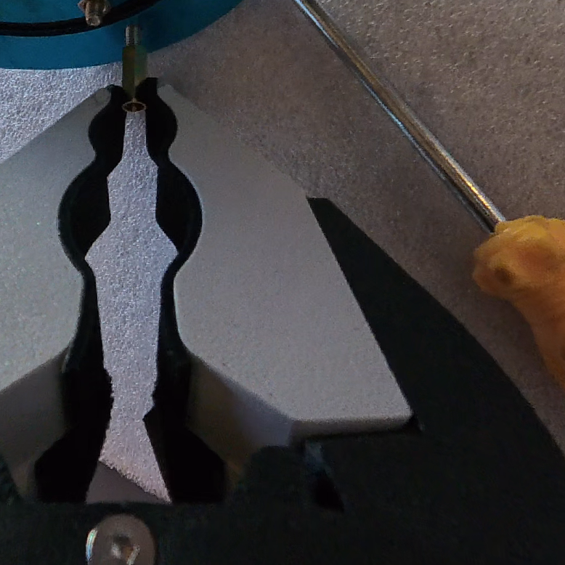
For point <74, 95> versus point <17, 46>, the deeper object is point <74, 95>.
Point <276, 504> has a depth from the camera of 6.4cm.
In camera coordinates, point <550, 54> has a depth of 11.8cm.
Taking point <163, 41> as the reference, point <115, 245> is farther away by 2.8cm.
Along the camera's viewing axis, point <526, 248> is 11.1cm out.
